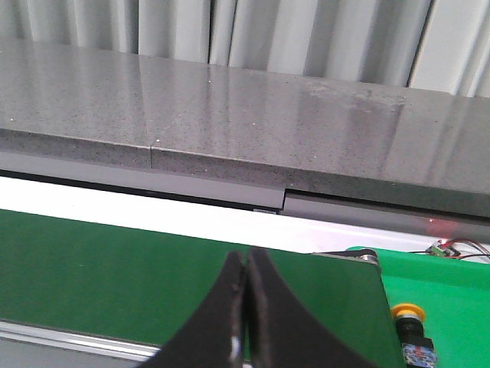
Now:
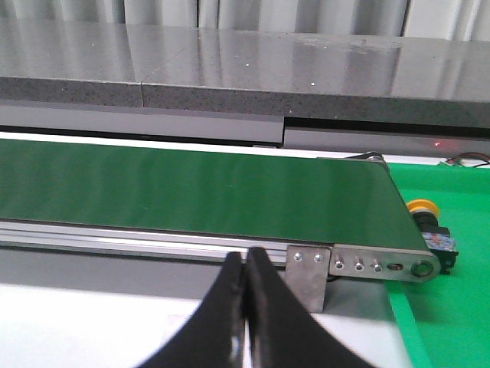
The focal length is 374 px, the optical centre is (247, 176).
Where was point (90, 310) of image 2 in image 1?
out of view
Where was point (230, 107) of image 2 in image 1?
[234, 176]
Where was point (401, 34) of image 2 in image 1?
[407, 83]
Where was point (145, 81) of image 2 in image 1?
[154, 145]
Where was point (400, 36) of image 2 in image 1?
[406, 86]
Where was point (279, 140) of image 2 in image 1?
[280, 206]
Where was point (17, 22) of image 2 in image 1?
[32, 48]
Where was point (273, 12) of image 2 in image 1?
[283, 54]
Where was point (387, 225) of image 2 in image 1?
[372, 351]
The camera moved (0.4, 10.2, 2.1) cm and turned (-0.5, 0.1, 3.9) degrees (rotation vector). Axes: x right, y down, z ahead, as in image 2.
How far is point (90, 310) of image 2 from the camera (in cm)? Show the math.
Same point in image 1: out of view, so can't triangulate
Estimated depth ≈ 31.3 cm
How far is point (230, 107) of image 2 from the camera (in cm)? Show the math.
Same point in image 1: (234, 176)
Lens distortion: small
Corrected for the turn = (234, 176) rotated by (0.5, -0.1, -3.9) degrees = (233, 174)
Parallax in y = 174 − 107 = 67 px
Pixels from centre = 174 − 176 = -2 px
Depth = (focal length × move down − pixels from centre × move ahead) ÷ parallax = (374 × 10.2 − (-2) × 2.1) ÷ 67 = (3814.8 − (-4.2)) ÷ 67 = 3819 ÷ 67 = 57.0 cm
